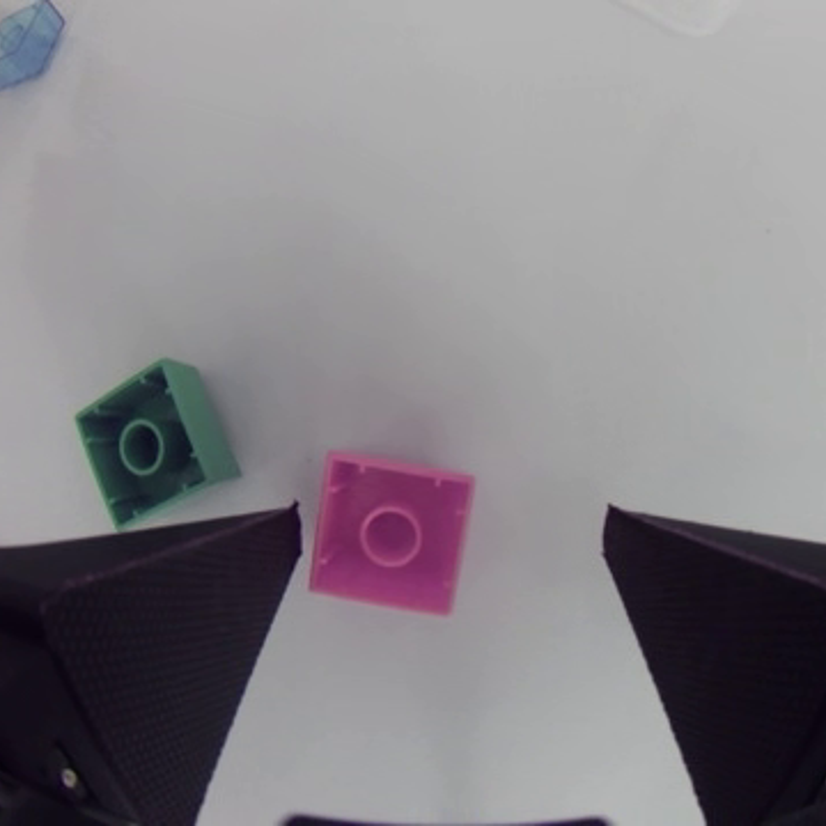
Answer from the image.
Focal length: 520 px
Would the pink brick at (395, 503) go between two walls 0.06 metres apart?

Yes

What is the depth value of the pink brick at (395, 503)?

0.11 metres

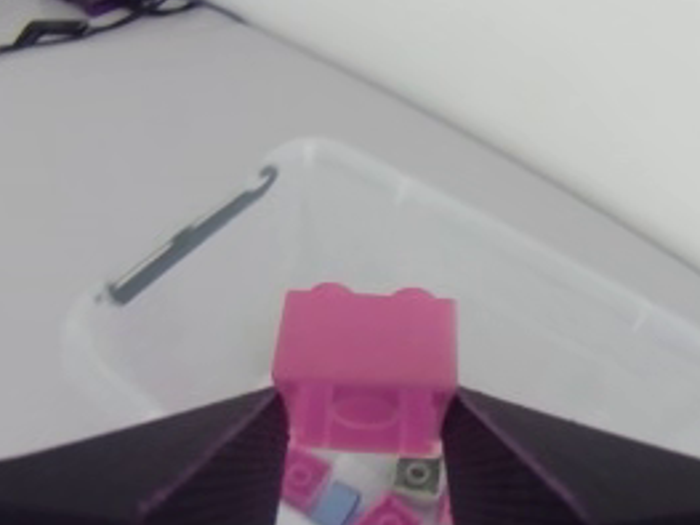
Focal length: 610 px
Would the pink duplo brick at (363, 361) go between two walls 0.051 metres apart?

Yes

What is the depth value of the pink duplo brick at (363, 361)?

0.10 metres

